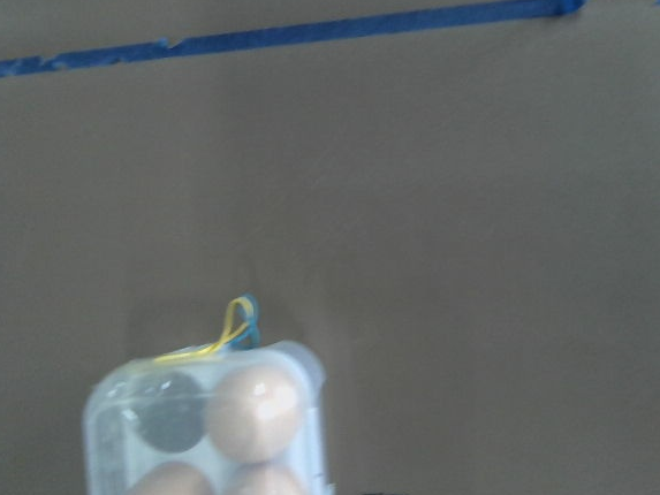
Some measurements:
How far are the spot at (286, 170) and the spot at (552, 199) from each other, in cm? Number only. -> 13.5
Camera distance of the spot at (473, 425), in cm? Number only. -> 26.5
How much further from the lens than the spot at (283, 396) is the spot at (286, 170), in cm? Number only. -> 4.6
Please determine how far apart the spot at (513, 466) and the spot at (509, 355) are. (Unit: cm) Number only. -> 5.5
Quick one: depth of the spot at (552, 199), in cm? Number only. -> 25.6
